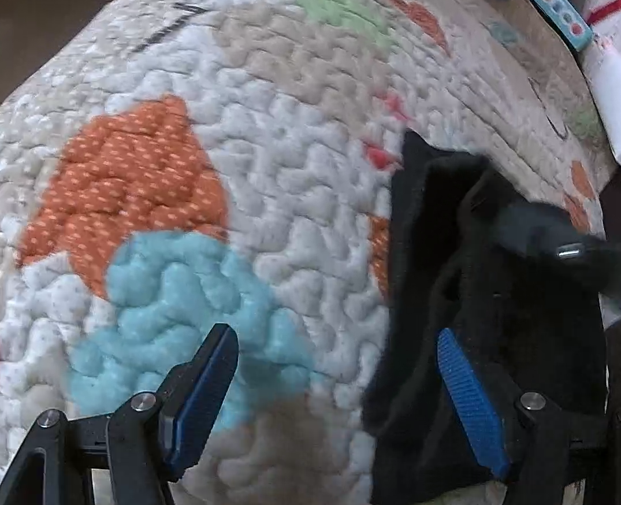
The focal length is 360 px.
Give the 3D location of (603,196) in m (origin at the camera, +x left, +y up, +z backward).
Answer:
(-0.575, 0.105, -0.520)

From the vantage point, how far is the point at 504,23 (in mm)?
426

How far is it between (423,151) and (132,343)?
199mm

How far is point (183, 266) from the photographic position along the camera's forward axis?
5.25 inches

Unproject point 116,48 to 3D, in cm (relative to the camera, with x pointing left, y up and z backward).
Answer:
(11.1, 11.0, -15.2)

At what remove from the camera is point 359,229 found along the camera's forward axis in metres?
0.18

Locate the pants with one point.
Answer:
[492,309]

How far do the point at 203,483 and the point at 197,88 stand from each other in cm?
17.5

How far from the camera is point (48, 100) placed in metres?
0.13

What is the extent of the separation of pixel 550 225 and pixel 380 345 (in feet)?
0.32

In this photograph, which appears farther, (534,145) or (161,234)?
(534,145)

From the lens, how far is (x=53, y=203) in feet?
0.38

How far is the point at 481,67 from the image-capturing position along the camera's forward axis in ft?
1.13

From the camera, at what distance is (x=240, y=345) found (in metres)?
0.14

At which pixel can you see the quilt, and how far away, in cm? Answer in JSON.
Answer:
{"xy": [203, 171], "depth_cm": 14.8}

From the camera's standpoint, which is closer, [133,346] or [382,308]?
[133,346]

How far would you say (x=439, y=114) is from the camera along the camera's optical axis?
0.876 feet

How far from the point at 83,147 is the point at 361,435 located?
0.591ft

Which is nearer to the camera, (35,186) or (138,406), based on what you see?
(138,406)
